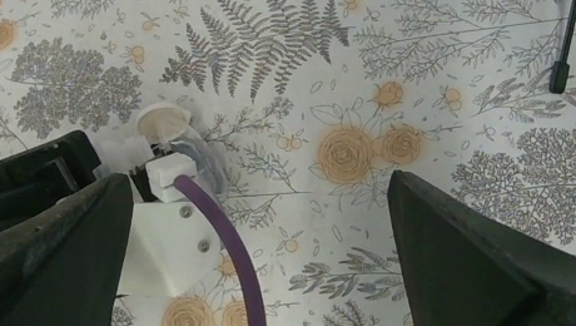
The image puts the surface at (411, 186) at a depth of 134 mm.
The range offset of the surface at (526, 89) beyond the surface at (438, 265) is 278 mm.
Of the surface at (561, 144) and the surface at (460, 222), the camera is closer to the surface at (460, 222).
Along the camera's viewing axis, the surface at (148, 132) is 405 mm out.
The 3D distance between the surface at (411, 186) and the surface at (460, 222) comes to 29 mm.
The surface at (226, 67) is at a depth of 434 mm.
